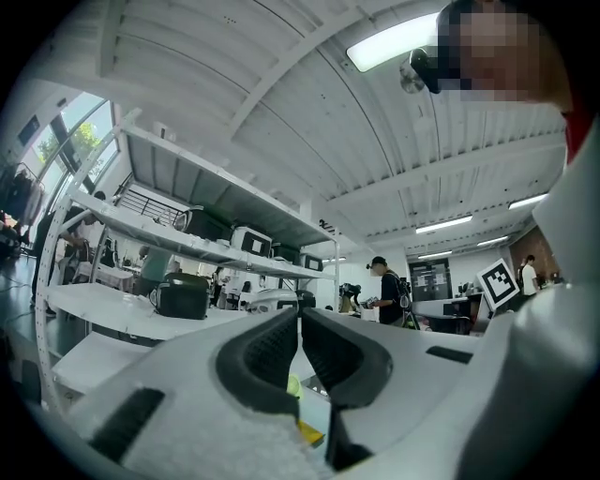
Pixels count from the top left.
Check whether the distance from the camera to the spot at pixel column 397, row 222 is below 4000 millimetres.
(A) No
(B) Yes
(B)
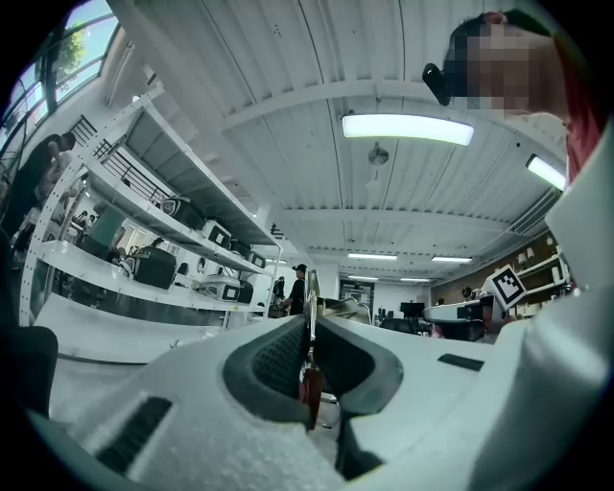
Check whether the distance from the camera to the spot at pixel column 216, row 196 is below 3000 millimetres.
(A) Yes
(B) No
(A)
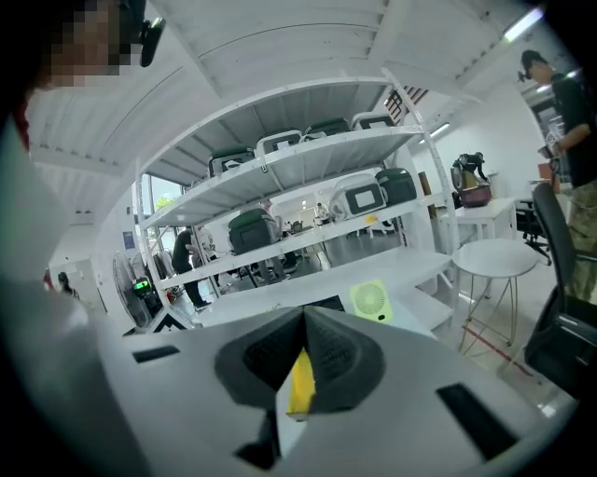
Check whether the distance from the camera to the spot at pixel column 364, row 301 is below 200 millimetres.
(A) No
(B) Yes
(A)
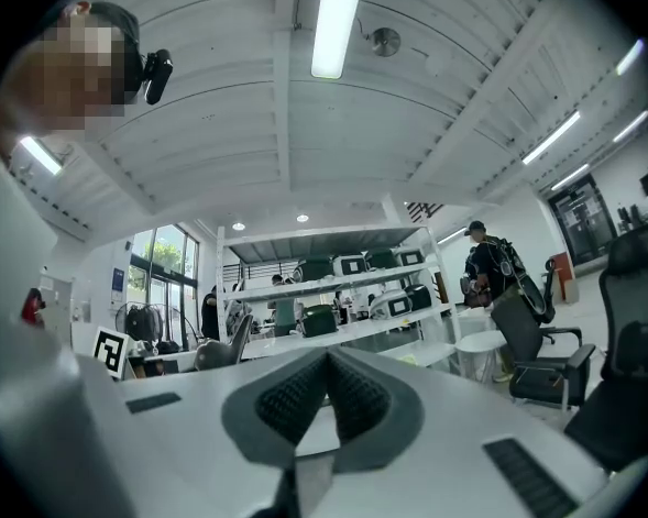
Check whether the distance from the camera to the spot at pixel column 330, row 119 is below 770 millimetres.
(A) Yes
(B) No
(B)
